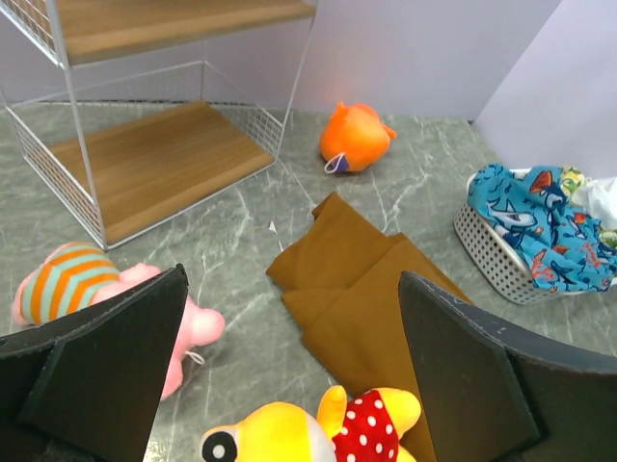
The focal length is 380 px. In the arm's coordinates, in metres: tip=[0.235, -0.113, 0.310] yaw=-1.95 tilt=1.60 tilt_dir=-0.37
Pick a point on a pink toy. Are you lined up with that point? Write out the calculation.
Pink toy: at (202, 324)
Going straight down, the gripper lands at: (222, 427)
Gap right in the picture ≈ -0.033 m
Gap up in the picture ≈ 0.087 m
Picture right, in the arm's axes = (cos(yaw), sin(yaw)) = (cos(-1.95), sin(-1.95)) = (-0.370, -0.929)
Picture up, in the arm's axes = (-sin(yaw), cos(yaw)) = (0.929, -0.370)
Move = gap right × picture right + gap up × picture up = -0.033 × (-0.370, -0.929) + 0.087 × (0.929, -0.370) = (0.093, -0.002) m
New position = tip + move = (0.235, -0.113) + (0.093, -0.002) = (0.328, -0.115) m
Length of the move = √(0.093² + (-0.002)²) = 0.093 m
Lined up (within 0.02 m)? 0.093 ≥ 0.02, so no
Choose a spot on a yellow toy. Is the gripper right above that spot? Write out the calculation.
Yellow toy: at (361, 428)
Going straight down, the gripper lands at: (222, 427)
Gap right in the picture ≈ 0.126 m
Gap up in the picture ≈ 0.009 m
Picture right, in the arm's axes = (cos(yaw), sin(yaw)) = (cos(-1.95), sin(-1.95)) = (-0.370, -0.929)
Picture up, in the arm's axes = (-sin(yaw), cos(yaw)) = (0.929, -0.370)
Move = gap right × picture right + gap up × picture up = 0.126 × (-0.370, -0.929) + 0.009 × (0.929, -0.370) = (-0.038, -0.120) m
New position = tip + move = (0.235, -0.113) + (-0.038, -0.120) = (0.197, -0.233) m
Length of the move = √((-0.038)² + (-0.120)²) = 0.126 m
Lined up (within 0.02 m)? 0.126 ≥ 0.02, so no
